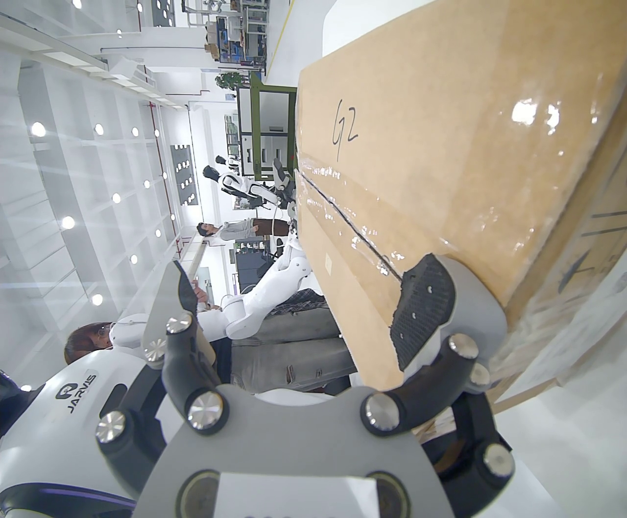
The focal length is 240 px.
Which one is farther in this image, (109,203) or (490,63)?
(109,203)

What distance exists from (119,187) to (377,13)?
649.5 centimetres

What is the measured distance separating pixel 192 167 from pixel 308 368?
707.3 centimetres

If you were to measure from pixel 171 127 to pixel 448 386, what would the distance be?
26.405ft

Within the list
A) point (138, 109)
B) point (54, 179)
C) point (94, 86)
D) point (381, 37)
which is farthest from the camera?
point (138, 109)

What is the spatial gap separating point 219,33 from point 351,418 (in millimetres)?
6579

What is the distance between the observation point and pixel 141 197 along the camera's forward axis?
5808 millimetres

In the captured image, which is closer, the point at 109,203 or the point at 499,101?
the point at 499,101

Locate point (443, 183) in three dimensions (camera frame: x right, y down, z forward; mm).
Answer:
(52, -25, 86)

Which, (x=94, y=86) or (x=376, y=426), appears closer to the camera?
(x=376, y=426)

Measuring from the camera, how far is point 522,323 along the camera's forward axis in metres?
0.07

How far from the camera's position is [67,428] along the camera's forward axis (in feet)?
1.05

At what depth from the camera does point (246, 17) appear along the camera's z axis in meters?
4.26

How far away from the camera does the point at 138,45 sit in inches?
180.84

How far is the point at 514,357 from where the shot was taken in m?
0.08

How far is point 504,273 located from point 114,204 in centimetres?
652.9

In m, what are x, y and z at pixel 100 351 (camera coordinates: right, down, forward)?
(-0.421, 0.212, 0.464)

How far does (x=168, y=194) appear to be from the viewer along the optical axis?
6.70m

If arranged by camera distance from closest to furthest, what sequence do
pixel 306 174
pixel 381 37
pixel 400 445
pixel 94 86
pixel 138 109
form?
pixel 400 445
pixel 381 37
pixel 306 174
pixel 94 86
pixel 138 109

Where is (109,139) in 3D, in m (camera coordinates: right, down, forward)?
(-4.317, -2.450, 4.999)

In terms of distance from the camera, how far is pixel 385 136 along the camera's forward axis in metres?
0.12

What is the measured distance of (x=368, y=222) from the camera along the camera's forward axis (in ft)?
0.50

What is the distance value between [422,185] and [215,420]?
0.11 m
